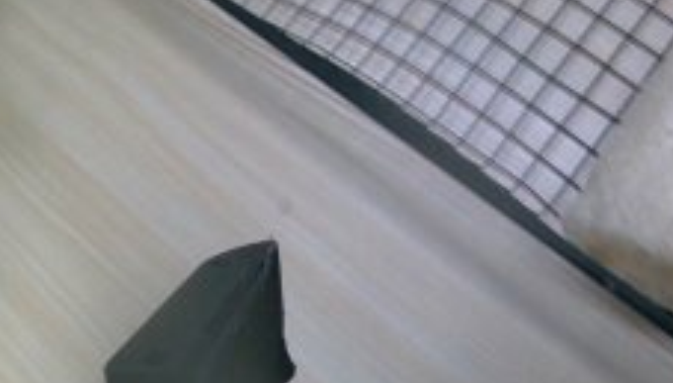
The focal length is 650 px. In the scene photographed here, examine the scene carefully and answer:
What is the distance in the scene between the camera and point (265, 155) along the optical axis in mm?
267

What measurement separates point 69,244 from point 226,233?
81mm

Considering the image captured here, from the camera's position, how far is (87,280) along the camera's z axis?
0.292 m

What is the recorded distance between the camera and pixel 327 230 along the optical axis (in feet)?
0.810

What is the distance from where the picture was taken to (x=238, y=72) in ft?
0.927

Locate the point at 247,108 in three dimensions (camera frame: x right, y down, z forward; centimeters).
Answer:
(-3.5, -3.4, 27.6)

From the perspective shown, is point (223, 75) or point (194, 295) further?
point (223, 75)

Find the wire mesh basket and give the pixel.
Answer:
(431, 138)

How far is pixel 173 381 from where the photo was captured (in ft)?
0.223

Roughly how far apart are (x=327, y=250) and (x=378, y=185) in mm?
31

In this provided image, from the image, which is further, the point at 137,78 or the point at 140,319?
the point at 137,78

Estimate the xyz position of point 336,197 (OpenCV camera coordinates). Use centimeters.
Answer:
(0.1, 0.2, 24.8)

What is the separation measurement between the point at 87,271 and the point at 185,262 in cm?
5.0

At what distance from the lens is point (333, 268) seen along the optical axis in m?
0.242

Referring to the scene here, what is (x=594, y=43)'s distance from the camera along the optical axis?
22.0 centimetres

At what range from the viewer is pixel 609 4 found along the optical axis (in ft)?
0.724

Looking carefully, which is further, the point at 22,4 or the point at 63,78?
the point at 22,4

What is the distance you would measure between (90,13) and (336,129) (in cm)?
14.7
